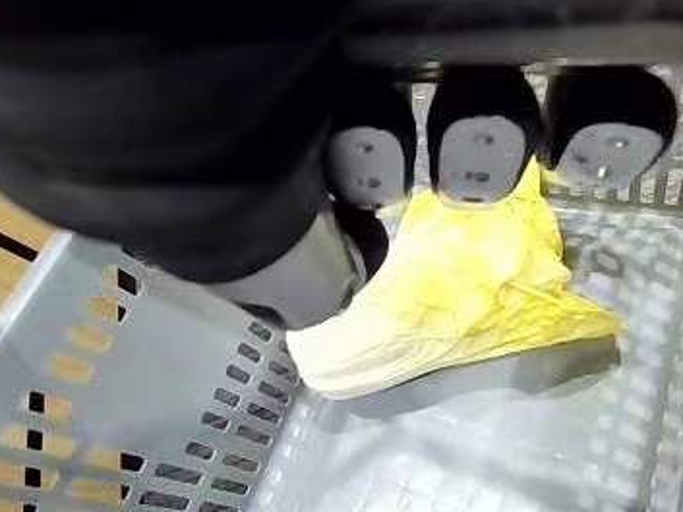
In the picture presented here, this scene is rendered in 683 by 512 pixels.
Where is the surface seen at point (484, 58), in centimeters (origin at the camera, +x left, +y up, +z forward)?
(-1.7, 2.3, 6.5)

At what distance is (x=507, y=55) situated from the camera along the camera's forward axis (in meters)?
0.06

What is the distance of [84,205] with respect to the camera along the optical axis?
2.71 inches

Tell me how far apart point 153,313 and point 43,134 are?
0.775 ft

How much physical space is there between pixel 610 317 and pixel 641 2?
11.52 inches

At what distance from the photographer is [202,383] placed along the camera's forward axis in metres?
0.31

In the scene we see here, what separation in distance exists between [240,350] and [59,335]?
0.318 ft

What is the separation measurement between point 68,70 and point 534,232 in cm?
31.3

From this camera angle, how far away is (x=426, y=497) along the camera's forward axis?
0.32m

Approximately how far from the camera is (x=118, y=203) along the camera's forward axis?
67 mm

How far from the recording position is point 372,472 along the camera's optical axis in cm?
33.5

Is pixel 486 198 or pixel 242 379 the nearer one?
pixel 486 198

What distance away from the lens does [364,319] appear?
34.8 centimetres

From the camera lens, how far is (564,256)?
34.5 centimetres

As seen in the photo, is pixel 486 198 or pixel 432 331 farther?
pixel 432 331

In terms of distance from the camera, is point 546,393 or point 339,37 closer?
point 339,37

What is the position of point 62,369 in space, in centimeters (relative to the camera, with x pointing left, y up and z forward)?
(11.9, -4.8, 25.8)

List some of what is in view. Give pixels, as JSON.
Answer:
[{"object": "yellow vegetable", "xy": [461, 290]}]
